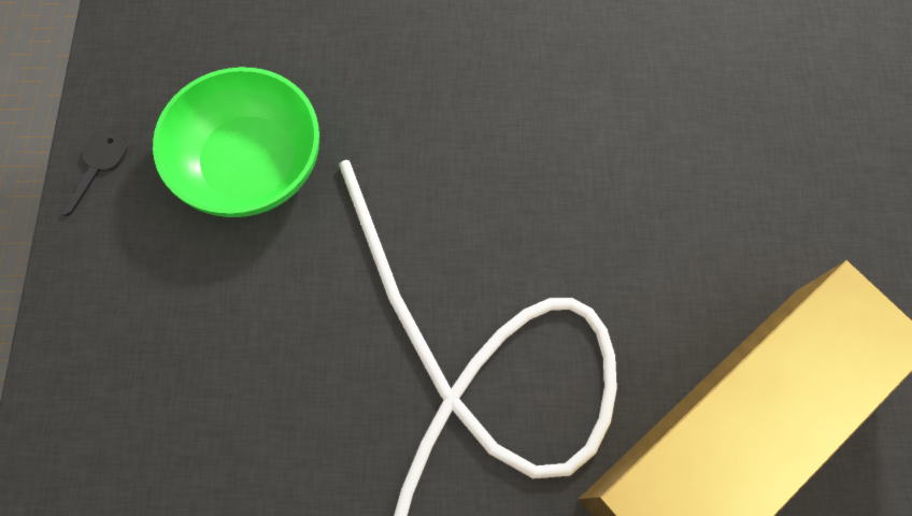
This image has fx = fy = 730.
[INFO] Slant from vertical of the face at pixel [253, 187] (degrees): 90
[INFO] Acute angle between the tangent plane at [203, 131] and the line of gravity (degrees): 55
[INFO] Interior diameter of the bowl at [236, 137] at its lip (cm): 8.8
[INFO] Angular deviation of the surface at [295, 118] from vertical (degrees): 45
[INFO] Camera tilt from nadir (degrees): 19
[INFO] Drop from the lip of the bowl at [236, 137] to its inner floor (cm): 2.5
